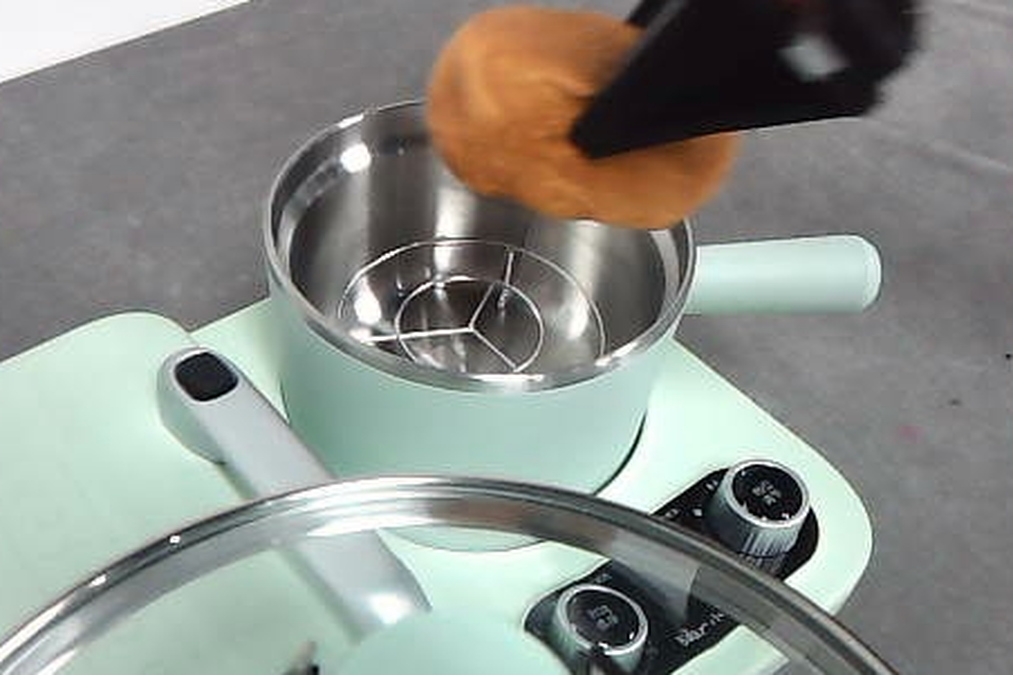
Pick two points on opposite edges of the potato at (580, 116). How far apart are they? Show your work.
Real size ≈ 6.1 cm
Edges: (549, 213), (614, 17)
Size in the image = √((614 − 549)² + (213 − 17)²) = 206 px
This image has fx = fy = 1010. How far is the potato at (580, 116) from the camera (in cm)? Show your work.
Depth = focal length × real size / size in the image = 1010 × 6.1 / 206 = 29.9 cm
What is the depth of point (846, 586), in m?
0.38
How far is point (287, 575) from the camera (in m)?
0.33
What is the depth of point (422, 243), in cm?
41.9
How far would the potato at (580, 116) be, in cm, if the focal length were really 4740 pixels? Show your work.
Depth = focal length × real size / size in the image = 4740 × 6.1 / 206 = 140.4 cm
